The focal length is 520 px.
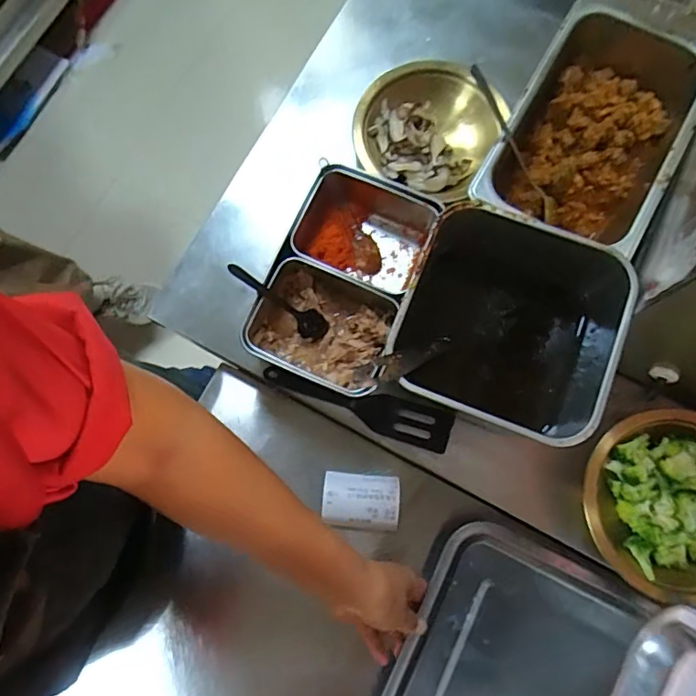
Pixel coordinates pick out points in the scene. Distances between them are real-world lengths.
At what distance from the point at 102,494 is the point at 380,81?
51.4cm

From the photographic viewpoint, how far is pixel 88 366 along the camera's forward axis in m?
0.280

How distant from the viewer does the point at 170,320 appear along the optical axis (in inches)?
22.45

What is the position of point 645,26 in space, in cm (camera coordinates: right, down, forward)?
(30.5, -33.0, 53.4)

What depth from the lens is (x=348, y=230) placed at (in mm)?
576

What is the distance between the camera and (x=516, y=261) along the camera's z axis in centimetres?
53.2

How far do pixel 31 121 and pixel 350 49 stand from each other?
136.7 centimetres

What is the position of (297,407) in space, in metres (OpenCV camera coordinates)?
(-0.055, 0.065, 0.567)

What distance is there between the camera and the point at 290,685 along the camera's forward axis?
533mm

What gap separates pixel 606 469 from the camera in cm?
51.6

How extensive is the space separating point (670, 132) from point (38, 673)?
2.418 ft

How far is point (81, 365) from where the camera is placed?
0.912 feet

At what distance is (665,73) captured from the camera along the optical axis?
0.559 metres

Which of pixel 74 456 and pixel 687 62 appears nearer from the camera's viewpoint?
pixel 74 456

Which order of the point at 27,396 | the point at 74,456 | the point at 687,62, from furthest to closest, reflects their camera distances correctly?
the point at 687,62, the point at 74,456, the point at 27,396

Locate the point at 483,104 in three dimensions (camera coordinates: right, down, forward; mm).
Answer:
(149, -266, 569)

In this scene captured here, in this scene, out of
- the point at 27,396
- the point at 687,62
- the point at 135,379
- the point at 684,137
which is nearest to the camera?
the point at 27,396

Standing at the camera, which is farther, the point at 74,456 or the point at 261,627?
the point at 261,627

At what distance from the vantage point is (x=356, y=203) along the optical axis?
0.573 m

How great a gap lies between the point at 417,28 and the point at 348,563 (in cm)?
62.3

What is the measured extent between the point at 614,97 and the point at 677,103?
6.2cm

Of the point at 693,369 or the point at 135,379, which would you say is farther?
the point at 693,369

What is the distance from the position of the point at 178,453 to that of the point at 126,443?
0.109 ft
